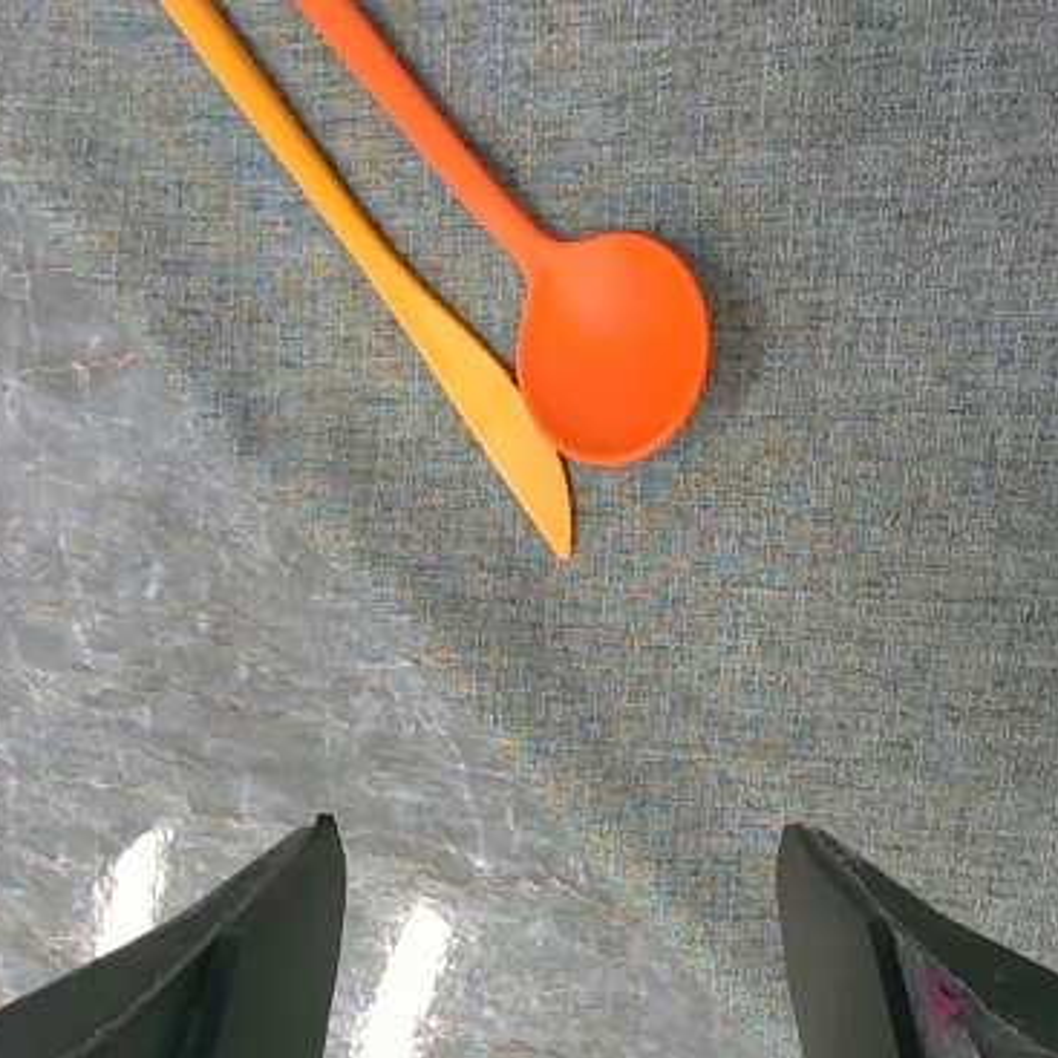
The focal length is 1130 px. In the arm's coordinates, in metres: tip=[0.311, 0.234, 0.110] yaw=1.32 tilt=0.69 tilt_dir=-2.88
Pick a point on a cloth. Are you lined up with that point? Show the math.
Cloth: pixel (987, 589)
Spot straight below the gripper: (739, 670)
Gap right in the image ≈ 0.047 m
Gap up in the image ≈ 0.020 m
Image right, in the arm's axes = (cos(yaw), sin(yaw)) = (cos(1.32), sin(1.32)) = (0.248, 0.969)
Image up, in the arm's axes = (-sin(yaw), cos(yaw)) = (-0.969, 0.248)
Move = gap right × image right + gap up × image up = 0.047 × (0.248, 0.969) + 0.020 × (-0.969, 0.248) = (-0.008, 0.051) m
Target = tip + move = (0.311, 0.234) + (-0.008, 0.051) = (0.303, 0.285) m
Length of the move = √((-0.008)² + 0.051²) = 0.052 m
Lined up (within 0.02 m)? 0.052 ≥ 0.02, so no
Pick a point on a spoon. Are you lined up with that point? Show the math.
Spoon: pixel (615, 318)
Spot straight below the gripper: (739, 670)
Gap right in the image ≈ -0.022 m
Gap up in the image ≈ 0.070 m
Image right, in the arm's axes = (cos(yaw), sin(yaw)) = (cos(1.32), sin(1.32)) = (0.248, 0.969)
Image up, in the arm's axes = (-sin(yaw), cos(yaw)) = (-0.969, 0.248)
Move = gap right × image right + gap up × image up = -0.022 × (0.248, 0.969) + 0.070 × (-0.969, 0.248) = (-0.073, -0.004) m
Target = tip + move = (0.311, 0.234) + (-0.073, -0.004) = (0.238, 0.230) m
Length of the move = √((-0.073)² + (-0.004)²) = 0.073 m
Lined up (within 0.02 m)? 0.073 ≥ 0.02, so no
